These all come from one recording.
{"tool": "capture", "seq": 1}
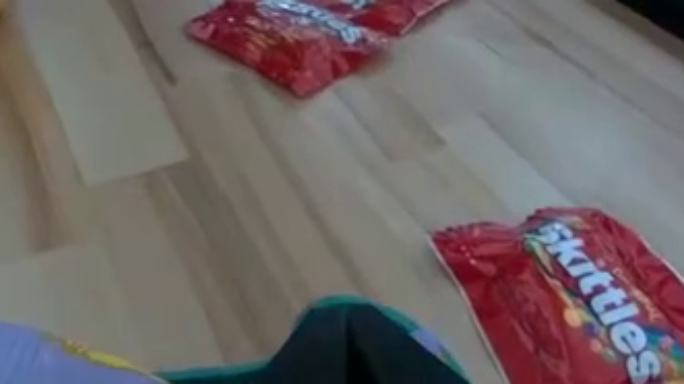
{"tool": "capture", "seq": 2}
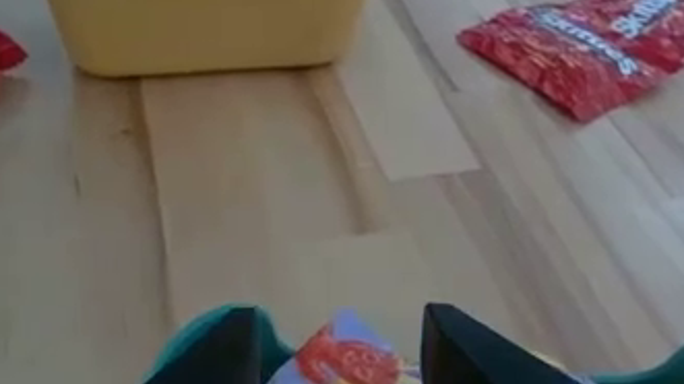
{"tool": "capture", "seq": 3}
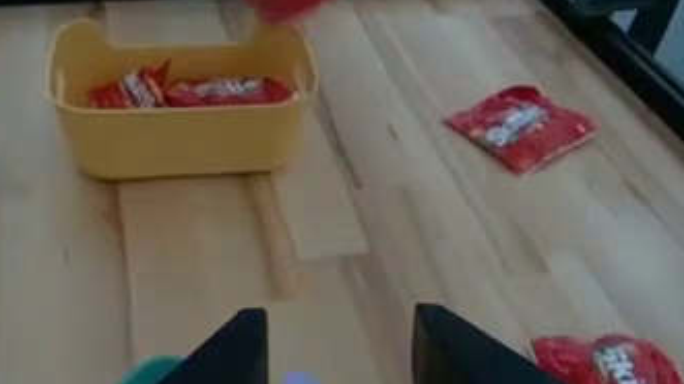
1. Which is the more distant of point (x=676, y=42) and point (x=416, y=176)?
Point (x=676, y=42).
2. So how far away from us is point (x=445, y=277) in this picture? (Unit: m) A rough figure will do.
0.37 m.
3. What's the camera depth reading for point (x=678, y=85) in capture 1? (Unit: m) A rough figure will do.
0.32 m.
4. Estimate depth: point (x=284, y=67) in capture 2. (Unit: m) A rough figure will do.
0.31 m.
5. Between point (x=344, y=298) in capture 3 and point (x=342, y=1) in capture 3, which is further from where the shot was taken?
Point (x=342, y=1) in capture 3.
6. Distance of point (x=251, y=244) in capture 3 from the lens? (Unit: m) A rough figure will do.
0.37 m.
